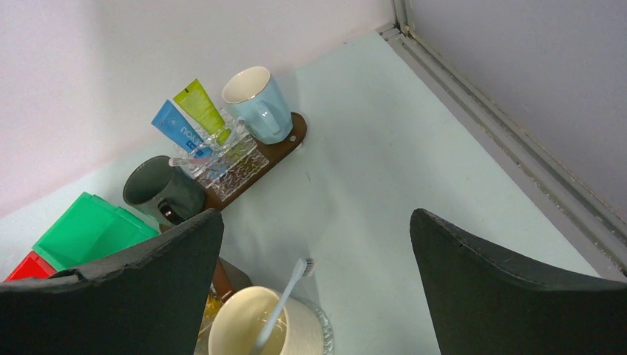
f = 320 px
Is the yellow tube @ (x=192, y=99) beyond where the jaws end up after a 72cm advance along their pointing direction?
No.
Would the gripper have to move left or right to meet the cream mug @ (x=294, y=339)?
Left.
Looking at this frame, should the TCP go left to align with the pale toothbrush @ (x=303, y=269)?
Yes.
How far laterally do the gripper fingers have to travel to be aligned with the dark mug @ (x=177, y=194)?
Left by 20.2cm.
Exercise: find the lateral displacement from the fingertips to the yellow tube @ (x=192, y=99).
Left by 17.9cm.
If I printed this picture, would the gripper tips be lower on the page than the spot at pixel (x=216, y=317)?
No.
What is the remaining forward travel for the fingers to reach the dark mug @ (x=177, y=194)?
~19.3cm.
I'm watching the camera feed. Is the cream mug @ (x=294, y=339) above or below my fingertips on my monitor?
Below.
